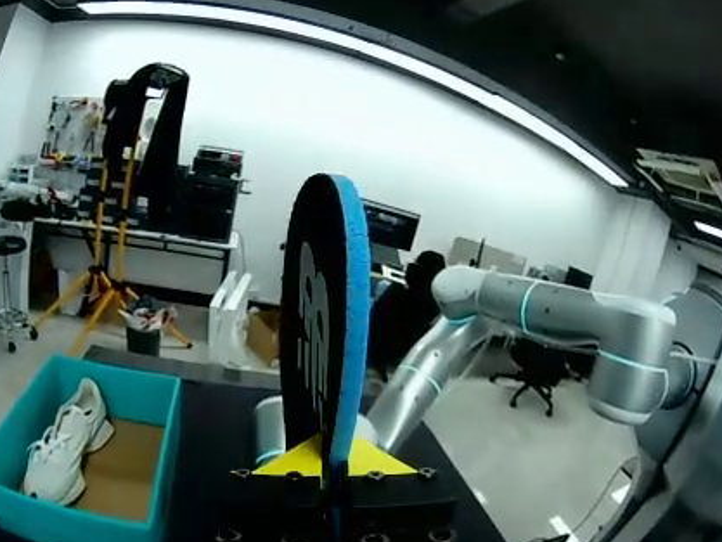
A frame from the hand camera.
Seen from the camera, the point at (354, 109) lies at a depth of 2.96m.
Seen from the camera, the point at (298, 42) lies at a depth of 2.67m.
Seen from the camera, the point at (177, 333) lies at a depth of 2.35m.
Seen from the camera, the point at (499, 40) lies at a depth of 2.74m.
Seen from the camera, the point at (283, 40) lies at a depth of 2.63m.
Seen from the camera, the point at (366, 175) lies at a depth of 3.14m.
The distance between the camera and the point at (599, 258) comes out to 4.29m.
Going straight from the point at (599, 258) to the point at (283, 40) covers 4.61m.
